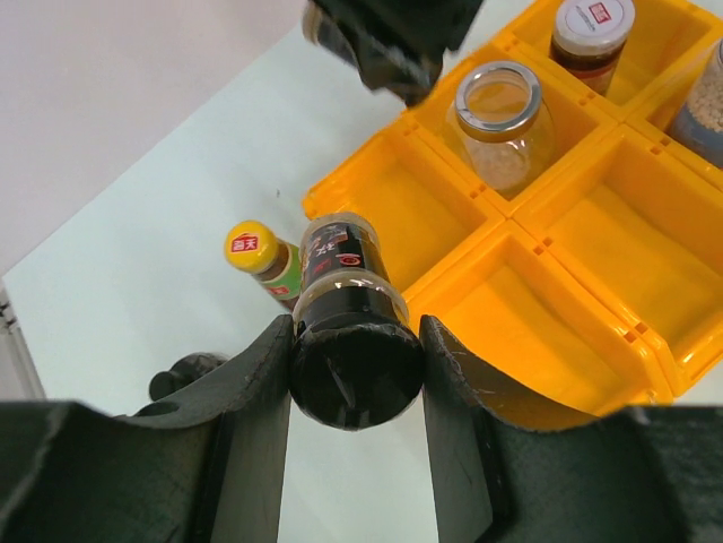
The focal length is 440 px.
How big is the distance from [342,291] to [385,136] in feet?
1.100

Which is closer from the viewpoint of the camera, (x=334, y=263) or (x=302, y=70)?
(x=334, y=263)

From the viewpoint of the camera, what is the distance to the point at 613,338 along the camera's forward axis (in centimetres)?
31.9

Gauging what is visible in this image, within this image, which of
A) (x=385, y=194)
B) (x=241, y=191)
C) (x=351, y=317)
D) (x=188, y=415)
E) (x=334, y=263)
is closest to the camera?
(x=188, y=415)

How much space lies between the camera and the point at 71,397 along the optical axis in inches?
19.89

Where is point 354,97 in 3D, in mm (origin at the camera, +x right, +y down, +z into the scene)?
(-13, -211, 524)

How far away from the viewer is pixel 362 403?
0.121 m

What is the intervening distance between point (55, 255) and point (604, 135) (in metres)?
0.648

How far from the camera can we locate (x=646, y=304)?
1.243 ft

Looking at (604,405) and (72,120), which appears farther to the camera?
(72,120)

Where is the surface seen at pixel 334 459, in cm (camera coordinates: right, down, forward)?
(-2.8, 17.2, 40.9)

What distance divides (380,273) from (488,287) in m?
0.280

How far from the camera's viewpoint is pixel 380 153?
0.458 m

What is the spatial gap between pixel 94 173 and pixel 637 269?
0.631 metres

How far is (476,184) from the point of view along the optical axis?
37.2 cm

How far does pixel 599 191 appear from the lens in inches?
16.41

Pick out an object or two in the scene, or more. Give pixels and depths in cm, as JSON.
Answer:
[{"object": "yellow tray", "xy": [565, 375], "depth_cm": 37.9}, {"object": "black-capped spice jar", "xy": [341, 255], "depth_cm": 16.6}, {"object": "yellow-capped sauce bottle", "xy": [261, 258], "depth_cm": 27.6}]

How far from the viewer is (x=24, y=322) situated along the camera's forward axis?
0.558m
